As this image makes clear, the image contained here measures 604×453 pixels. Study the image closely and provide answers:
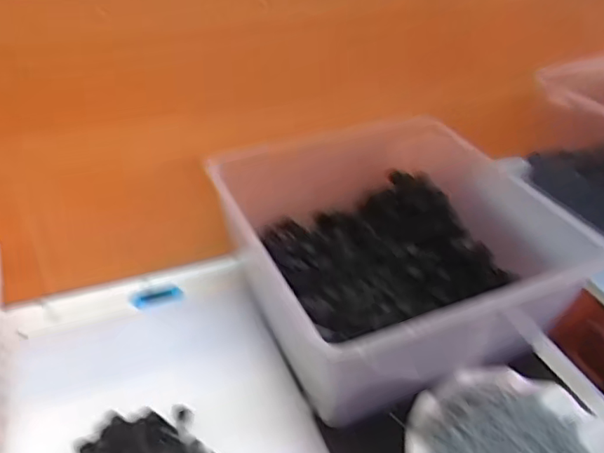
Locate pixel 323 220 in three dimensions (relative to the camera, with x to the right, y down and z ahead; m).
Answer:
(0.028, -0.008, 0.719)

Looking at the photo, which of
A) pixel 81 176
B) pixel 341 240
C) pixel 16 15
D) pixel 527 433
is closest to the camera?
pixel 527 433

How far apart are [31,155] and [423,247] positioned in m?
0.451

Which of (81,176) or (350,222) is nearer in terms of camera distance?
(81,176)

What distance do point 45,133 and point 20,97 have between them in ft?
0.138

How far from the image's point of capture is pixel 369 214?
0.711 metres

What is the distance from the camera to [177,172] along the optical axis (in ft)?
2.034

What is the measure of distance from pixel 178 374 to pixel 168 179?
21.1cm

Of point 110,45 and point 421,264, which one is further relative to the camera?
point 421,264

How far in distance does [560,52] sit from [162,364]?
22.76 inches

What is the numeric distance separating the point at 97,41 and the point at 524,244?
503mm

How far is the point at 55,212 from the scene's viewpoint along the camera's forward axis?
2.015ft

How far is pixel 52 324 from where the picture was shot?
63.2 cm

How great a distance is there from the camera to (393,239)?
69.6 cm

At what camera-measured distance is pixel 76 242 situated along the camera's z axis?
2.061ft

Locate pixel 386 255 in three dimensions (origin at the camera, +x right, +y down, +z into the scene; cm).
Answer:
(10.4, 3.6, 68.9)

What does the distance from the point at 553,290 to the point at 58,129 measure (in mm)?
543

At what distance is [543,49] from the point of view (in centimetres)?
64.7

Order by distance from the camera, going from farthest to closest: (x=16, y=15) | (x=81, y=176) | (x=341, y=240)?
(x=341, y=240) > (x=81, y=176) > (x=16, y=15)

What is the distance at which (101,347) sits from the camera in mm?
579

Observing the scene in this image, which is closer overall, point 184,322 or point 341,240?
point 184,322

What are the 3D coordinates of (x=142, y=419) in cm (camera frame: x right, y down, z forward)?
(-14.7, 17.9, 51.7)

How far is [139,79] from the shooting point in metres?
0.591
